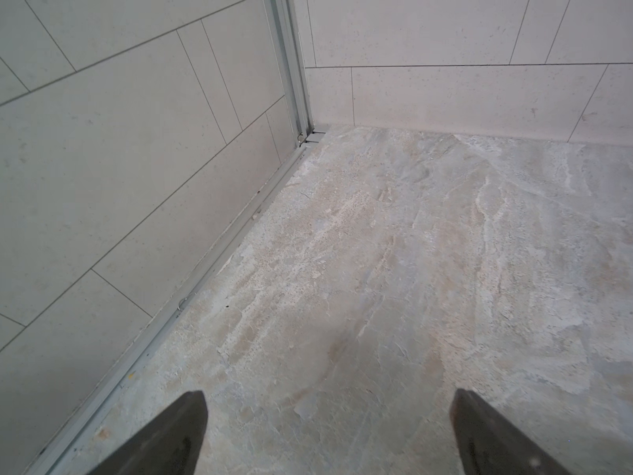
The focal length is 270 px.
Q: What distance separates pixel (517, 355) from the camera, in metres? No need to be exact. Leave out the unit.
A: 0.17
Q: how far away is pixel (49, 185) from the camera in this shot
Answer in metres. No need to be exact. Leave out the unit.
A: 0.22
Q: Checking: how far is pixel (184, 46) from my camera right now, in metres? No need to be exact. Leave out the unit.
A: 0.29
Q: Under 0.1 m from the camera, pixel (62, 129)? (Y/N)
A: N.
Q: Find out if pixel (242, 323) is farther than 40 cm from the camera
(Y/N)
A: N.
